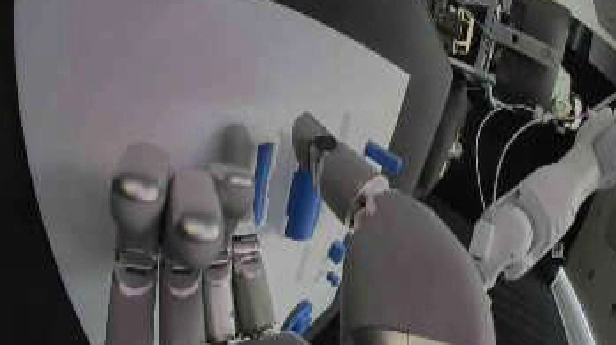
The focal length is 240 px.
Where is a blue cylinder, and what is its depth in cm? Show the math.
Pixel: (305, 202)
Opposite edges: (287, 202), (320, 208)
Apparent span = √((320 − 287)² + (208 − 202)²) = 34 px
Physical span ≈ 2.5 cm
Distance from the camera = focal length × physical span ÷ apparent span = 240 × 2.5 ÷ 34 = 17.6 cm
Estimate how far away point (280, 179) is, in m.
0.184
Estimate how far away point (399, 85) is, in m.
0.282
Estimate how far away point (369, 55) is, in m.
0.202
